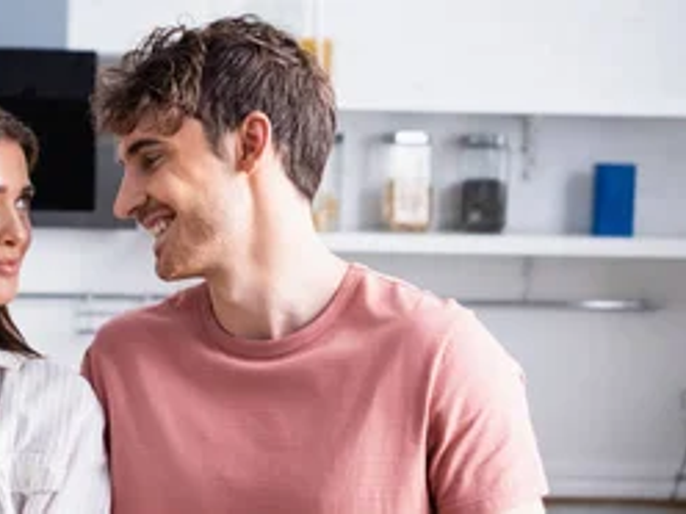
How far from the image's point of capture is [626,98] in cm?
377

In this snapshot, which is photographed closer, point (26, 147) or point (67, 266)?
point (26, 147)

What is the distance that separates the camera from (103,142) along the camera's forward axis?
3.74 meters

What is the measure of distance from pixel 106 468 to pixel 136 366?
0.10 m

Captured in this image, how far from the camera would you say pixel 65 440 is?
171 cm

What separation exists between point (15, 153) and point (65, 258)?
87.2 inches

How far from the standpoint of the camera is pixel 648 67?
4.03 m

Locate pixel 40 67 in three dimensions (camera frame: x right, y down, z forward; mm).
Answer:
(-576, -361, 3553)

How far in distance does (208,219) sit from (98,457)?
0.25 m

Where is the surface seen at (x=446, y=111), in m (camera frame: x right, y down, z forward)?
(0.21, -0.29, 3.76)

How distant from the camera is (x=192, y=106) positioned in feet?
5.50

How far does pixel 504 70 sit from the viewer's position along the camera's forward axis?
3994mm

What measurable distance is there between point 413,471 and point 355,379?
0.10 metres

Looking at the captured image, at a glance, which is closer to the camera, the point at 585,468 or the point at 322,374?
the point at 322,374

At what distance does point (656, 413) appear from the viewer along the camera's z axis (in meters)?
4.12

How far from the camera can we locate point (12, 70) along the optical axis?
3.53 m

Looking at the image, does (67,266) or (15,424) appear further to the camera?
(67,266)

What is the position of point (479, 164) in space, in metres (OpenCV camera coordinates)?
(0.29, -0.19, 3.97)

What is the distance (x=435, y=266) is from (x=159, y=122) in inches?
94.3

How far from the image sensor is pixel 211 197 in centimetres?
172

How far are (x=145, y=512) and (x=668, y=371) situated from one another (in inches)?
101
